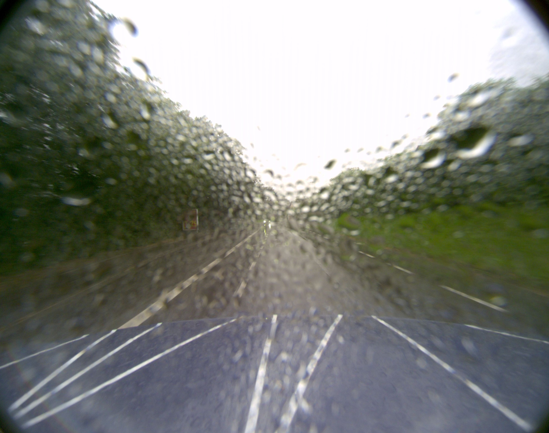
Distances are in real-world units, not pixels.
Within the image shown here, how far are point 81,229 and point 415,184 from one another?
14933 mm

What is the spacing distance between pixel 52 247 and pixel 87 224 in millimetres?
1964

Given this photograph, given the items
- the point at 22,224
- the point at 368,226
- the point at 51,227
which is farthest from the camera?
the point at 368,226

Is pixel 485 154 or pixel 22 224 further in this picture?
pixel 485 154

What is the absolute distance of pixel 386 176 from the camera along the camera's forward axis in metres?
11.8

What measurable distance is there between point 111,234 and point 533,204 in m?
15.7

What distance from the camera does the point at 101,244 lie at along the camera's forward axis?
8.00 meters

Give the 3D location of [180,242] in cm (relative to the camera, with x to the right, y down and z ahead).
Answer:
(-668, 169, 1356)

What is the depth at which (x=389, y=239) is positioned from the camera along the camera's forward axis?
350 inches

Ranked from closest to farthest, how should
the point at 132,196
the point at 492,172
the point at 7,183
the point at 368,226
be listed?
the point at 7,183
the point at 492,172
the point at 132,196
the point at 368,226

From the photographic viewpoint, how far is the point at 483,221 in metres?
6.29

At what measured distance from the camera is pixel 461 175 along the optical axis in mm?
7201

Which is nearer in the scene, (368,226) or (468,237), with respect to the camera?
(468,237)

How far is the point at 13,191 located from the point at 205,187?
1435cm

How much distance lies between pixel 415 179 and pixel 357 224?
5.30m

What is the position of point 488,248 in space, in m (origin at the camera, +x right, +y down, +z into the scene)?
(5.77, 0.82, 5.22)

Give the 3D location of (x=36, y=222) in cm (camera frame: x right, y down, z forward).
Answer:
(-736, 12, 594)

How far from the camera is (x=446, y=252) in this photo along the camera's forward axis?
5.93 m

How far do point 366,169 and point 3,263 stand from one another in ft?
61.8

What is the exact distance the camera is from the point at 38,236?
18.9 feet

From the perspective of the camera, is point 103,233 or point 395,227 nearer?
point 103,233

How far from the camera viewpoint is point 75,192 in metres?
6.44

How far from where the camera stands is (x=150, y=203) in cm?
1170
